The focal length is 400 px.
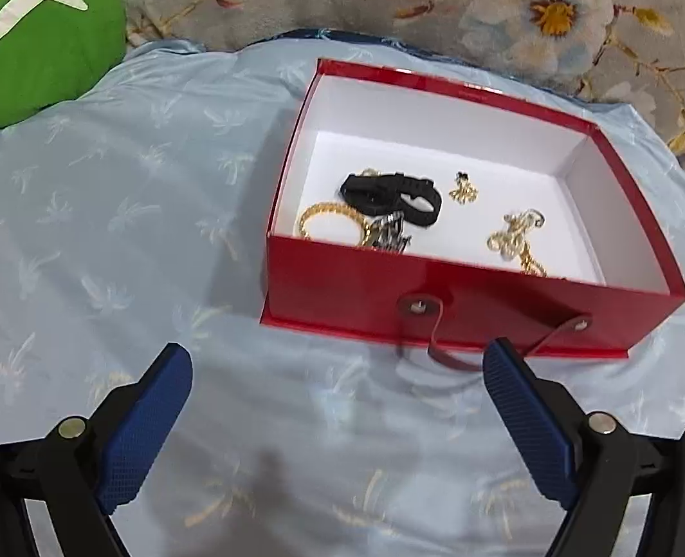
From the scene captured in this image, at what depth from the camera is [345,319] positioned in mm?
270

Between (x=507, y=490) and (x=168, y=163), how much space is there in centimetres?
41.2

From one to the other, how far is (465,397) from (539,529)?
116 millimetres

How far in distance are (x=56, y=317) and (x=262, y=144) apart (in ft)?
0.886

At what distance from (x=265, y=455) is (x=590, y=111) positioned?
61.1 cm

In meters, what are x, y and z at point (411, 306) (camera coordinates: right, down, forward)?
(0.044, 0.018, 0.247)

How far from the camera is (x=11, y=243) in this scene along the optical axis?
274 mm

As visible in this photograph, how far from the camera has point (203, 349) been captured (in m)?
0.260

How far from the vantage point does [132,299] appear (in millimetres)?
271

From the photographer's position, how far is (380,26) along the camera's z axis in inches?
18.33

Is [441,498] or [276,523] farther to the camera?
[441,498]

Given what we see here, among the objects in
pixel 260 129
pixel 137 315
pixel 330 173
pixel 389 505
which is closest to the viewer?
pixel 389 505

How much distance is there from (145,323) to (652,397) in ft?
1.429

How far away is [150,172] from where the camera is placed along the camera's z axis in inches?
13.87

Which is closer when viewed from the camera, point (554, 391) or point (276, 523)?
point (554, 391)

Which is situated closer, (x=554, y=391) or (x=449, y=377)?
(x=554, y=391)

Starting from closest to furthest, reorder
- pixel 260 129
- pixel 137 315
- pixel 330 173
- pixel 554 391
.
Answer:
pixel 554 391 < pixel 137 315 < pixel 330 173 < pixel 260 129

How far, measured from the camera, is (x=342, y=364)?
269 millimetres

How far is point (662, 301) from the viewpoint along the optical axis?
23.0 centimetres

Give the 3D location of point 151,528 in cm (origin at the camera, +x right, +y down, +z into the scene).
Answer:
(-11.0, 15.3, 18.1)

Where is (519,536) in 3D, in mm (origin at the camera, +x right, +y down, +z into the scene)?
(116, 175, 203)

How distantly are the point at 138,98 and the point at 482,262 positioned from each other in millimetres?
443

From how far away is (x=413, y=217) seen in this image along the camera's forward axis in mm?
348
